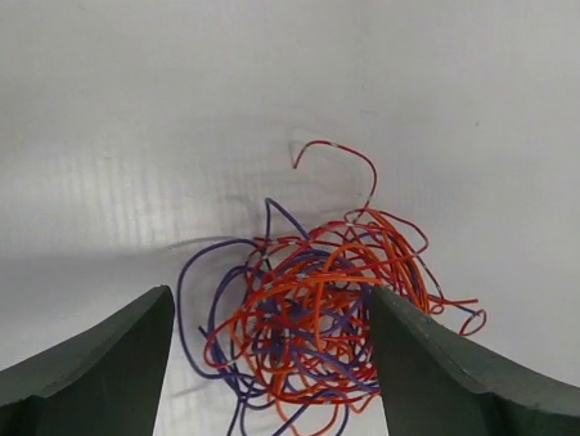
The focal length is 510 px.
pixel 111,400 distance to camera	9 cm
pixel 225,314 distance to camera	23 cm
pixel 274,39 distance to camera	24 cm
pixel 39,248 distance to camera	19 cm
pixel 248,260 distance to camera	23 cm
pixel 409,108 distance to camera	28 cm
pixel 77,104 distance from lens	19 cm
